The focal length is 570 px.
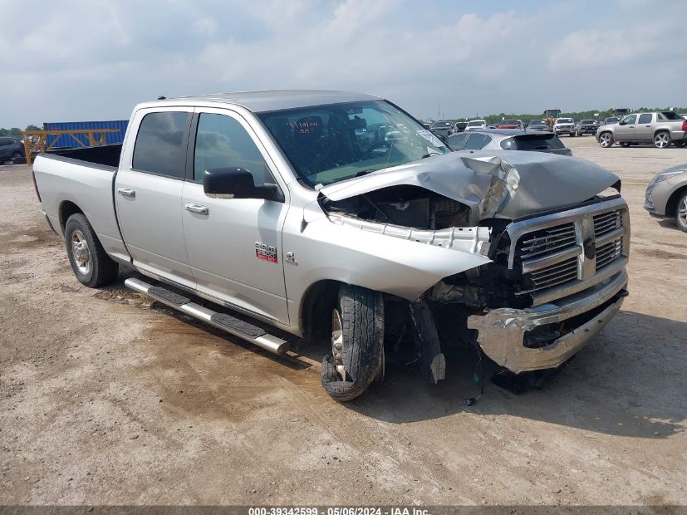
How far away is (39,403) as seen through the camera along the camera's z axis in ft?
13.5

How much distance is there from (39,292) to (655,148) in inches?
1154

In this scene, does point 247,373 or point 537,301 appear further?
point 247,373

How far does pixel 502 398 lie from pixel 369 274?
1322 millimetres

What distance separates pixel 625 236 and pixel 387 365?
2.03m

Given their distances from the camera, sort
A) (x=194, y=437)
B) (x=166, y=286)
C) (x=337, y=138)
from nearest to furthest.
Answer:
(x=194, y=437)
(x=337, y=138)
(x=166, y=286)

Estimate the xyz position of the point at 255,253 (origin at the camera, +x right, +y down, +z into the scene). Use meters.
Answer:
(-0.64, -0.03, 4.10)

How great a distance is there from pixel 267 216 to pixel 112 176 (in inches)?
92.9

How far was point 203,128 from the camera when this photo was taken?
4.65 metres

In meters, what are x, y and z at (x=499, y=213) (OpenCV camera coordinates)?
(0.93, -0.27, 3.38)

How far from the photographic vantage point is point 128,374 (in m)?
4.49

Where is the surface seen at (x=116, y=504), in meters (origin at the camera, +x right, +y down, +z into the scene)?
(-1.20, 1.30, 2.98)

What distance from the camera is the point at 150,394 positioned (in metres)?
4.15

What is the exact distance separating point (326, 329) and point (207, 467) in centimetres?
135

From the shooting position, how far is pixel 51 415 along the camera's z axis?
3.93 m

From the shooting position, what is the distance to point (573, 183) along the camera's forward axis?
12.3 feet

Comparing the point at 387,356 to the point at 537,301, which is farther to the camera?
the point at 387,356

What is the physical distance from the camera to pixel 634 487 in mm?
2917

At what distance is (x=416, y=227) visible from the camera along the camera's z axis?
3.73 m

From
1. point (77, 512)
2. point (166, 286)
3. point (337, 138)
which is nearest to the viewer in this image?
point (77, 512)

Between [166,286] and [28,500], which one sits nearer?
[28,500]

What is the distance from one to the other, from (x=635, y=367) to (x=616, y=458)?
128 cm

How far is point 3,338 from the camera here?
5.29 metres
